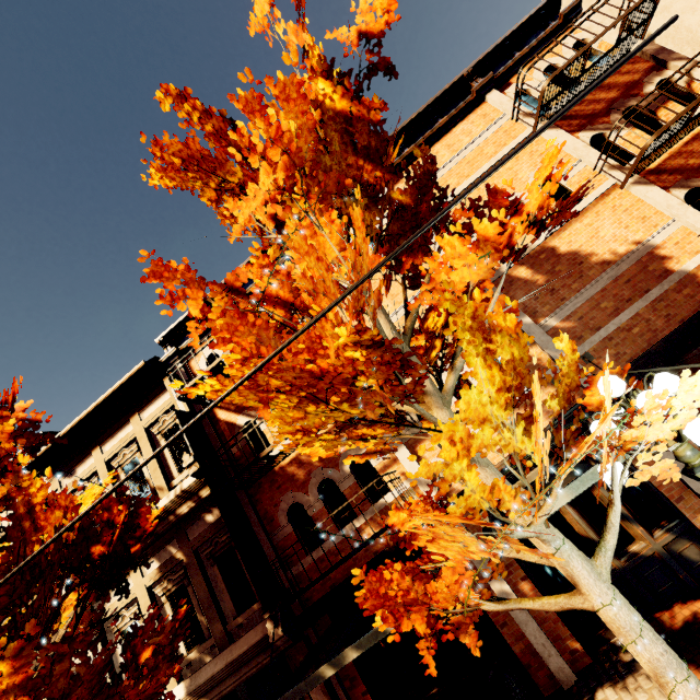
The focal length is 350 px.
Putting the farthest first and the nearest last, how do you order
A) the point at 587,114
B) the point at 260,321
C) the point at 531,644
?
the point at 587,114
the point at 531,644
the point at 260,321

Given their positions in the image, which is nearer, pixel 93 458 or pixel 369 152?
pixel 369 152

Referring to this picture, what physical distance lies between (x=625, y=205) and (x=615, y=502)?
7783 millimetres

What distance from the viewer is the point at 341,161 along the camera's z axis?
4605 mm

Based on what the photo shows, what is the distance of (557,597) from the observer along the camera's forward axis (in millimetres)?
3553

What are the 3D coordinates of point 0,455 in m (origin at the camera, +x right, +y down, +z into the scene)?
(-5.61, 1.69, 5.62)

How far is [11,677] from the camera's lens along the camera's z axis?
13.5ft

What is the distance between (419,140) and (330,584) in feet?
38.5

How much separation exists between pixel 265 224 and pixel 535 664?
9365mm

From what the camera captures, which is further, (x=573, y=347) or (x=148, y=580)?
(x=148, y=580)

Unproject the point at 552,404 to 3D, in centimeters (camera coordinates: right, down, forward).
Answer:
(222, 59, 382)

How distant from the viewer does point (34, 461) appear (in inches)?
414

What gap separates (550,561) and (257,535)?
6854 mm

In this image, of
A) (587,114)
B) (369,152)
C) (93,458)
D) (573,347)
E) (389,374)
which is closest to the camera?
(389,374)

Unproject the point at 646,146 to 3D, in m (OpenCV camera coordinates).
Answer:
(5.95, -4.09, 7.02)

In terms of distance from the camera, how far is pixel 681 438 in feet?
10.6

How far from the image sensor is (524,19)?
9781 mm

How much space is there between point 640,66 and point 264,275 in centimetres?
1155

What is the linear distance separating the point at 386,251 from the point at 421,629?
5.25 m

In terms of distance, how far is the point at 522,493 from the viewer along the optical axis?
11.7 feet

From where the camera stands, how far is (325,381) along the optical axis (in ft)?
10.9

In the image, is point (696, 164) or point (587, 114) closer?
point (696, 164)

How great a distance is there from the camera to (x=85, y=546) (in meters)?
6.36
